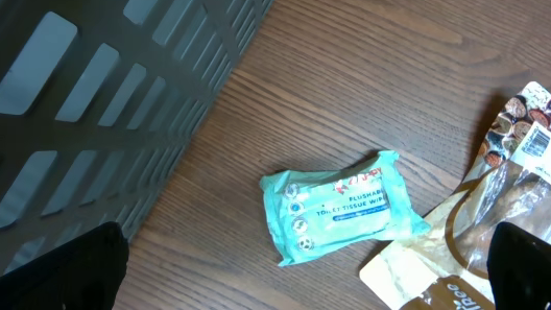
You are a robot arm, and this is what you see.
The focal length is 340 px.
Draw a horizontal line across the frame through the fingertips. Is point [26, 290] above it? No.
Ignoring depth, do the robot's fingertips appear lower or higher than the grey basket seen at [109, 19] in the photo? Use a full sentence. In the photo, the robot's fingertips appear lower than the grey basket seen at [109, 19].
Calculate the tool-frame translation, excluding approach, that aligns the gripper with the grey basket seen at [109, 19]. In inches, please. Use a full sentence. In the gripper frame, pointing the fingers straight at the grey basket seen at [109, 19] calls for a shift of 2.3 in left and 2.1 in up.
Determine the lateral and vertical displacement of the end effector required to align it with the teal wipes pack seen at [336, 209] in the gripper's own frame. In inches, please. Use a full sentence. Aligning the claw with the teal wipes pack seen at [336, 209] in the gripper frame takes 1.4 in right and 4.4 in down.
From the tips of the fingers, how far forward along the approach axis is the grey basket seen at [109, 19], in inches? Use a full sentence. The axial distance from the jaws to the grey basket seen at [109, 19] is 1.7 in.
